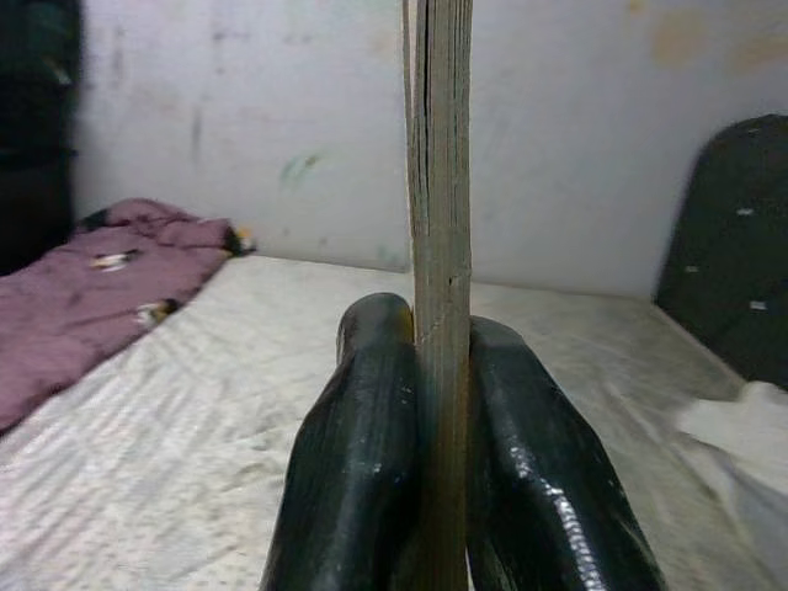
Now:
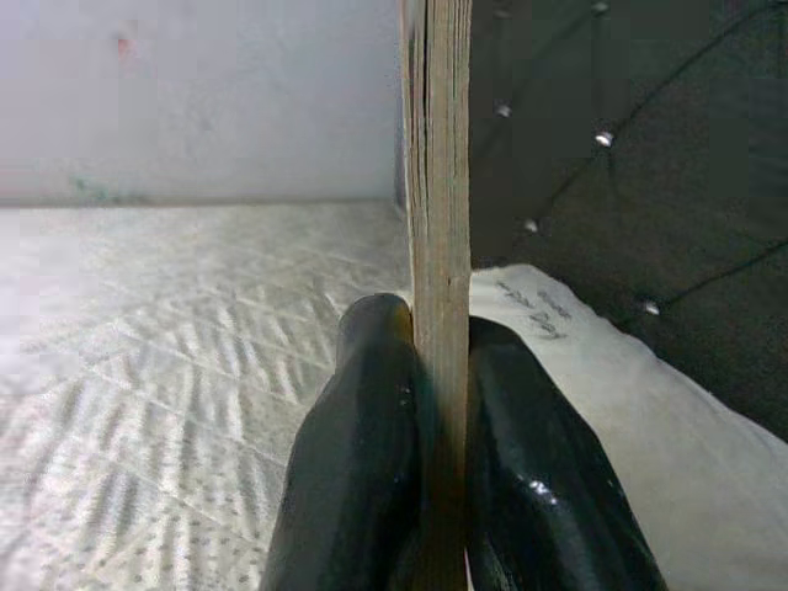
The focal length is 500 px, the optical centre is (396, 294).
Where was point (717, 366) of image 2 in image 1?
out of view
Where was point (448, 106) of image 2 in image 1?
moved
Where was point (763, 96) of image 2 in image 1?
out of view
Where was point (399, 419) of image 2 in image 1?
on the gripper
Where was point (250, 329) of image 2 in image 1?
hidden
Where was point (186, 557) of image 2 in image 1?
out of view
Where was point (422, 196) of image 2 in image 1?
moved
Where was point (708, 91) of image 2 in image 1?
out of view
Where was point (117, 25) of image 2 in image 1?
hidden
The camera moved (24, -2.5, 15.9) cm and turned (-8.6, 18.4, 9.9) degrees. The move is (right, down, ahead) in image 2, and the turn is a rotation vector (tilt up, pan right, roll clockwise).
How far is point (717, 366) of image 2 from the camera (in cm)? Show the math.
In image 1: out of view, so can't triangulate
Depth ≈ 56.5 cm
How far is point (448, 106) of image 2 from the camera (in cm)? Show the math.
In image 1: it moved, so can't triangulate
Depth ≈ 7.8 cm
